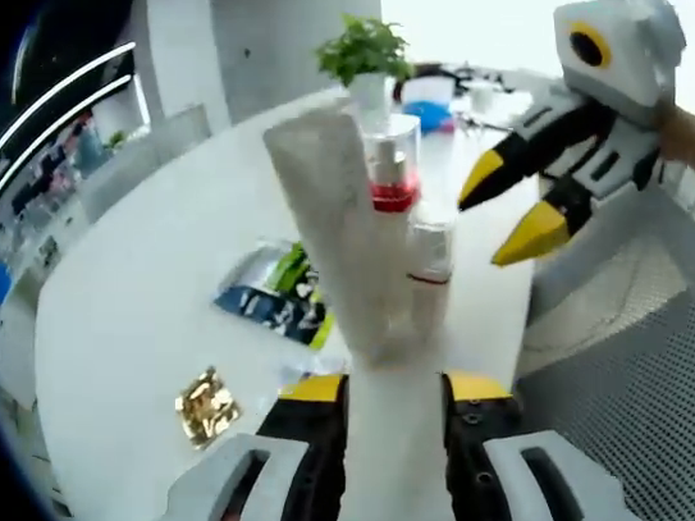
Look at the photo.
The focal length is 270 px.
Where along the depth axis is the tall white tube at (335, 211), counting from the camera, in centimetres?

11.2

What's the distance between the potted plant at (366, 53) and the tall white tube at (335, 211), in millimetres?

888

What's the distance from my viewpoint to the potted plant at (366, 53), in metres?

0.704

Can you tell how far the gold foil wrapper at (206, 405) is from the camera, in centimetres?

19.9

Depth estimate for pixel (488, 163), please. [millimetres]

150

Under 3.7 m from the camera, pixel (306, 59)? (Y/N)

Y

